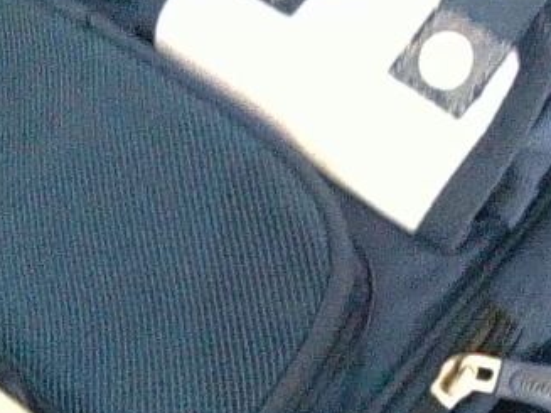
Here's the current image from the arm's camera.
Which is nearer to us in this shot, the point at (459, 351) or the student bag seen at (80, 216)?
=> The point at (459, 351) is in front.
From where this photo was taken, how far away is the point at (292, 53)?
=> I'd say 19.4 cm.
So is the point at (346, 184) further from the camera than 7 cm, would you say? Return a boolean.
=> True
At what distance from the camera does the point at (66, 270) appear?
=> The point at (66, 270) sits about 18.7 cm away.
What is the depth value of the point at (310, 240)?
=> Its depth is about 16.5 cm.
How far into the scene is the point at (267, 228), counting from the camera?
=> Somewhere near 17.0 cm.
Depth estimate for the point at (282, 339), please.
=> That's 16.0 cm.
